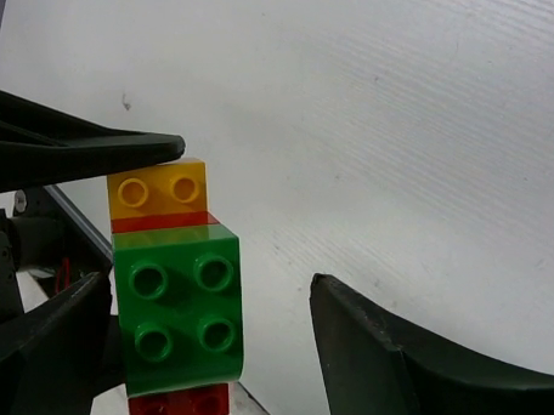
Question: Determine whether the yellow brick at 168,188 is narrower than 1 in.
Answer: Yes.

